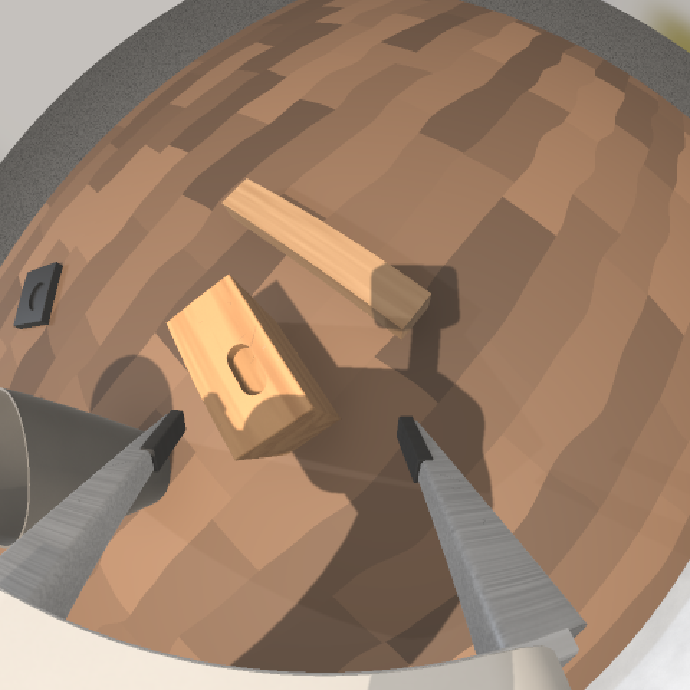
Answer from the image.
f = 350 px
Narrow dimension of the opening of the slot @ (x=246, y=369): 1.3 cm
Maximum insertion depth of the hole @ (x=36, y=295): 0.5 cm
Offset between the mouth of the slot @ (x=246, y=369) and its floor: 0.7 cm
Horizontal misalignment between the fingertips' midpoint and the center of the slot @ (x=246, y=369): 3.5 cm
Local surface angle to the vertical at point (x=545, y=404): 90°
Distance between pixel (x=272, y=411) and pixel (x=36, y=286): 35.7 cm
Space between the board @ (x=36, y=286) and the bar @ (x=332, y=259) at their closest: 22.1 cm
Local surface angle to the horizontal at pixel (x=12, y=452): 86°
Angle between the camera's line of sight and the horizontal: 73°
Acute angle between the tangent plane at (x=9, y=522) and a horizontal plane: 87°
